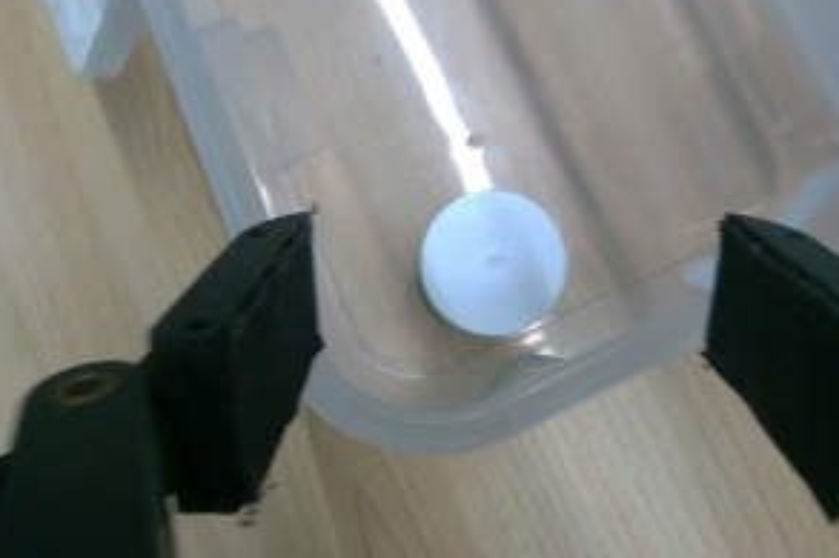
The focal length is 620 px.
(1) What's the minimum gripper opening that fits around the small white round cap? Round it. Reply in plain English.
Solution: 2 inches wide.
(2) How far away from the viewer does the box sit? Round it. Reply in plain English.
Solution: The box sits about 5 inches away.
